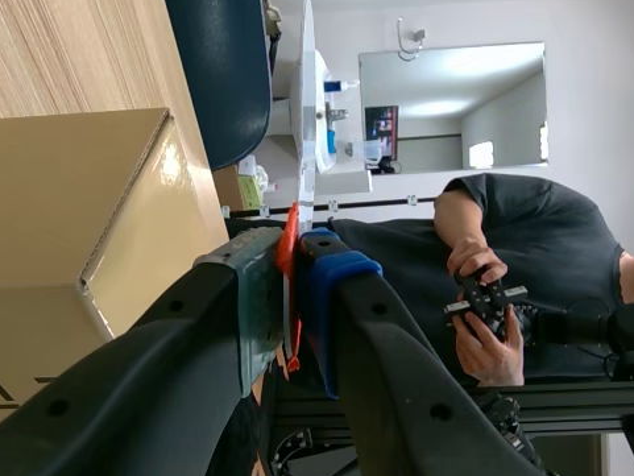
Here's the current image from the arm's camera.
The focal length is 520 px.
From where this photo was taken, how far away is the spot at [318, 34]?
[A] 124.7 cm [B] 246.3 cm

B

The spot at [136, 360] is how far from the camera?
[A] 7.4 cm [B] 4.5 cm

A

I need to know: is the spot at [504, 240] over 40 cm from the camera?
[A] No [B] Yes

B

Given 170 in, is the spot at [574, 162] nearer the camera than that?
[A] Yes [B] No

A

